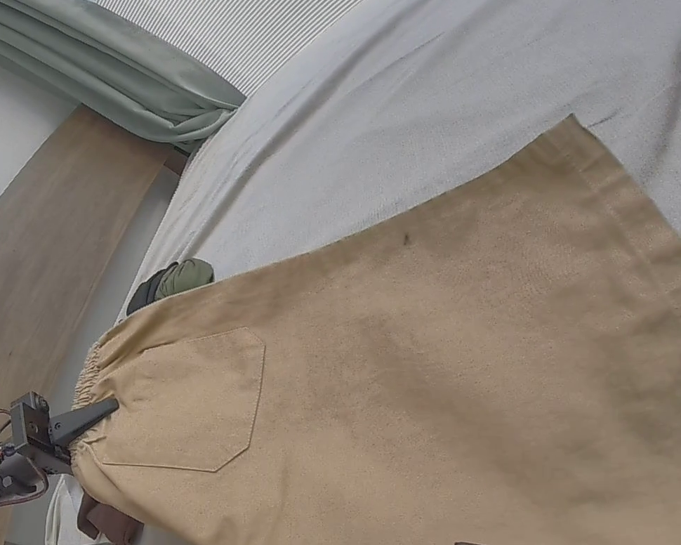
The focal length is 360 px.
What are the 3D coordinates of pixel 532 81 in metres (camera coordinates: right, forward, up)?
(0.156, 0.278, 0.160)

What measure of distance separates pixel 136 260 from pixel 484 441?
3.818 feet

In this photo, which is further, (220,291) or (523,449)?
(220,291)

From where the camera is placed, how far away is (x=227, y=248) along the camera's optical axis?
21.08 inches

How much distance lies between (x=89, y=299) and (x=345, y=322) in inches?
37.55

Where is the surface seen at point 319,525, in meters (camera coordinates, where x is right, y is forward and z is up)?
(-0.007, 0.152, -0.124)

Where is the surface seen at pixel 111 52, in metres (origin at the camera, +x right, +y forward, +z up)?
(-0.702, 1.010, 0.772)

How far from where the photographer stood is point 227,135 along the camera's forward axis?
1.062 metres

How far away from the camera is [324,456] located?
0.185 meters

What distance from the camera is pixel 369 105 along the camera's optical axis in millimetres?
457

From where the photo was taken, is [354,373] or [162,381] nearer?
[354,373]

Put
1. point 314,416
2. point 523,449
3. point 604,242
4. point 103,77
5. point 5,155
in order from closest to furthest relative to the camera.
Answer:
point 523,449 → point 604,242 → point 314,416 → point 5,155 → point 103,77

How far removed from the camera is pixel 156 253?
89.1 centimetres

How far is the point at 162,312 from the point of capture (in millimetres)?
317

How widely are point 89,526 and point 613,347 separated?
0.586m

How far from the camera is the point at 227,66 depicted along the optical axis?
124.5cm

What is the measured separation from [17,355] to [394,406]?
3.196ft

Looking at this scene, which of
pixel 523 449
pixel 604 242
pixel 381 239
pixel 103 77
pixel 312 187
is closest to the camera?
pixel 523 449

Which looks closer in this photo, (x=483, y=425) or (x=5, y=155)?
(x=483, y=425)

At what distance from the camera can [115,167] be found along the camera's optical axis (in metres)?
1.125

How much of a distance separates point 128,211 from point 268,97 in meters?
0.577

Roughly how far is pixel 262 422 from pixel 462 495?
0.150 meters

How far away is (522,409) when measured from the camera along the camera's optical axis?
14.0 centimetres
